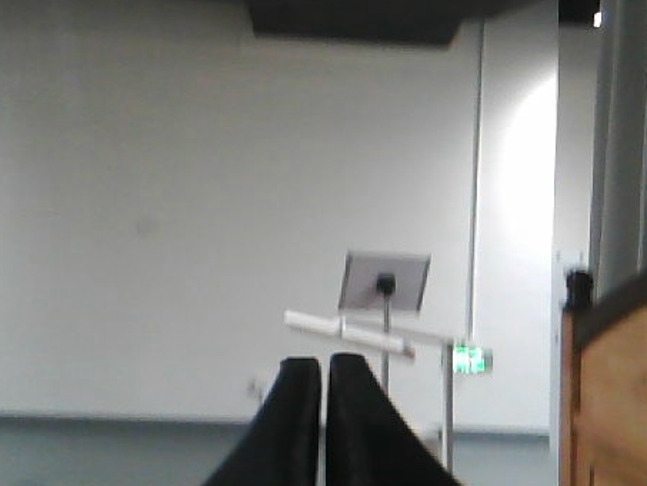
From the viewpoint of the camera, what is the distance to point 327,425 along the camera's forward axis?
0.100 meters

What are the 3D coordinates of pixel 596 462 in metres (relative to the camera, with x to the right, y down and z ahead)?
(0.533, 0.428, 1.397)

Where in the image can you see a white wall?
(150, 195)

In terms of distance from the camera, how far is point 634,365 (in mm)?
1245

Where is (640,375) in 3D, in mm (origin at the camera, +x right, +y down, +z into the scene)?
(544, 227, 1224)

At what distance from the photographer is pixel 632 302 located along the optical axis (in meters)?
1.278

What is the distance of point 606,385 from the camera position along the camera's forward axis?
4.441 feet

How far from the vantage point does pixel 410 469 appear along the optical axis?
0.269 feet

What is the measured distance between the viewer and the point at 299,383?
0.339 ft

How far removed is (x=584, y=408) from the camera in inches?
57.31

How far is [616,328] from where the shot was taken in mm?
1328
